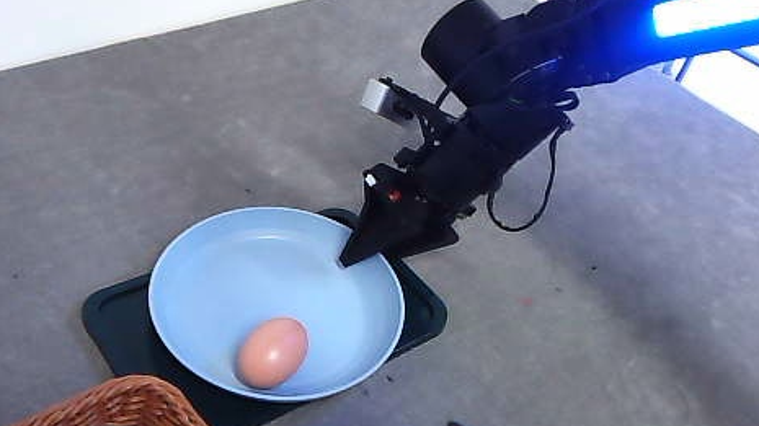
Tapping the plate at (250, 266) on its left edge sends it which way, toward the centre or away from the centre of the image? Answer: Toward the centre
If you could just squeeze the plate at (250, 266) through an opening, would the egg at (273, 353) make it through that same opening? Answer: Yes
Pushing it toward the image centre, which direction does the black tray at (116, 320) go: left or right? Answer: Right
